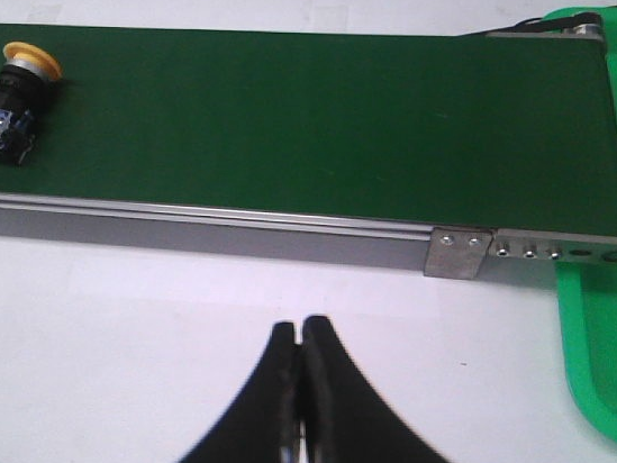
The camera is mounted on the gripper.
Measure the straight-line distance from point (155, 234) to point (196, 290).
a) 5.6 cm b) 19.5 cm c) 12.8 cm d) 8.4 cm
a) 5.6 cm
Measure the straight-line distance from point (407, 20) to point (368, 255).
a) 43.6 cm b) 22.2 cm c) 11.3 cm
b) 22.2 cm
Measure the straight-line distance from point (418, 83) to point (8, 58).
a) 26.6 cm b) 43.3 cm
a) 26.6 cm
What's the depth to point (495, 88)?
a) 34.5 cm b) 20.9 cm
a) 34.5 cm
